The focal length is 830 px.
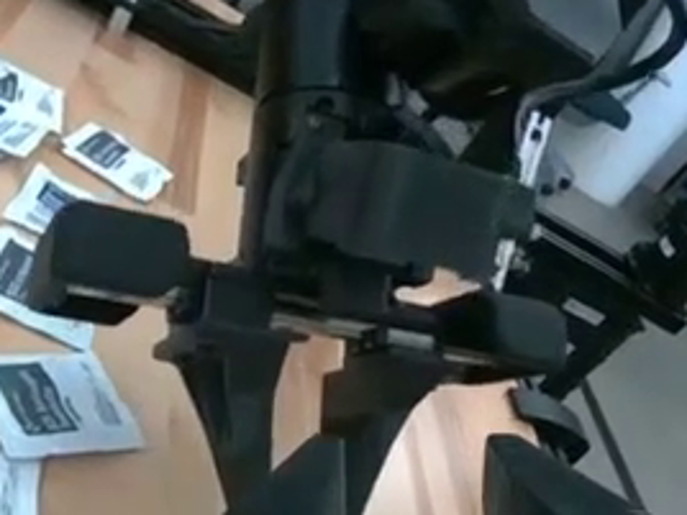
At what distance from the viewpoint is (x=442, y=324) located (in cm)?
28.4

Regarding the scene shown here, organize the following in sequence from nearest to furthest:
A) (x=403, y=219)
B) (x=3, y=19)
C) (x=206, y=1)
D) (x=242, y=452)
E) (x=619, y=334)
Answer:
(x=403, y=219)
(x=242, y=452)
(x=3, y=19)
(x=206, y=1)
(x=619, y=334)

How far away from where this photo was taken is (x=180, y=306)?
24.9 centimetres

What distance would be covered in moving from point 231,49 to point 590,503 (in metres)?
0.590

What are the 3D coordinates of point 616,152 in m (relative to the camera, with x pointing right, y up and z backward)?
(1.357, 0.515, -4.190)

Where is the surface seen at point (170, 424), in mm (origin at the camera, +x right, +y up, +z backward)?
(-68, -66, -323)

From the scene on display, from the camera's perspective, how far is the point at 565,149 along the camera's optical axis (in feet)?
13.928

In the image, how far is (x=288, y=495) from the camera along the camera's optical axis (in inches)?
3.28

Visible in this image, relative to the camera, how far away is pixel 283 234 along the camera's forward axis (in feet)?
0.827

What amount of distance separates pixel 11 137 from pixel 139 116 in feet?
0.365

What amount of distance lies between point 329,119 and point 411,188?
0.133ft

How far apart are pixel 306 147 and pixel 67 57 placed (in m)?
0.330

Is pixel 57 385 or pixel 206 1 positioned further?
pixel 206 1

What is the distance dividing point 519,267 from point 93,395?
504 millimetres

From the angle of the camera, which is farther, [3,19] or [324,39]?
[3,19]

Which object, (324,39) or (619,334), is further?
(619,334)

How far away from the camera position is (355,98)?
25.8 centimetres

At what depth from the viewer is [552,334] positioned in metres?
0.291

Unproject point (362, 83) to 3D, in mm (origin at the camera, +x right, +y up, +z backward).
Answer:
(6, 53, -261)

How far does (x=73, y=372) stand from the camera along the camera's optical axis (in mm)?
314

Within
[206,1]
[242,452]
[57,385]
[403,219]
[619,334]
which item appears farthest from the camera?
[619,334]

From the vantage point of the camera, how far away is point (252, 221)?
0.264 m

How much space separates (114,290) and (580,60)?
14.5cm
